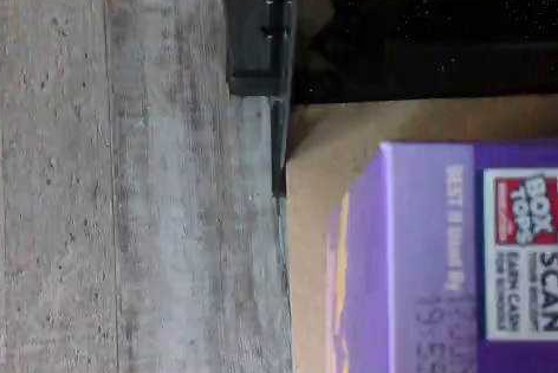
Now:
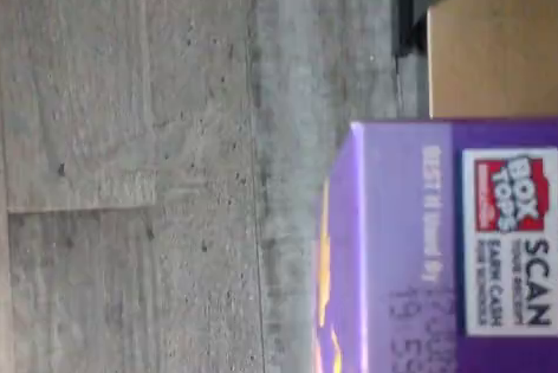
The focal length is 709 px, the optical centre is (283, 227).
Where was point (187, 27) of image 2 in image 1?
[47, 165]
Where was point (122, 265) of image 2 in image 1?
out of view
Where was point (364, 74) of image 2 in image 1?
[243, 214]
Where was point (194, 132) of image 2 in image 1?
[51, 280]
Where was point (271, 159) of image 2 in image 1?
[138, 310]
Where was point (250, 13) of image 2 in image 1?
[117, 150]
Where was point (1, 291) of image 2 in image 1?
out of view
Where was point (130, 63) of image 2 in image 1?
out of view
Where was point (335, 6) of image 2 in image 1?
[211, 142]
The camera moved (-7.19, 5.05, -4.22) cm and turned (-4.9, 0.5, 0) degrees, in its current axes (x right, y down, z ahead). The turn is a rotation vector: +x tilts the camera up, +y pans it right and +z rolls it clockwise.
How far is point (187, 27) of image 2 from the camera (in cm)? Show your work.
Same point in image 1: (47, 165)
Lens distortion: small
Corrected for the turn = (47, 165) rotated by (4.9, -0.5, 0) degrees = (37, 103)
Shift in x = 37 - 187 = -150 px
Pixels from centre = 37 - 283 = -246 px
Depth = (focal length × move right - pixels from centre × move ahead) / shift = (709 × (-7.19) - (-246) × (-4.22)) / (-150) = (-5097.71 - 1038.12) / (-150) = -6135.83 / (-150) = 40.9 cm
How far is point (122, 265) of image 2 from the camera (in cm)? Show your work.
Same point in image 1: out of view, so can't triangulate
Depth ≈ 41.1 cm
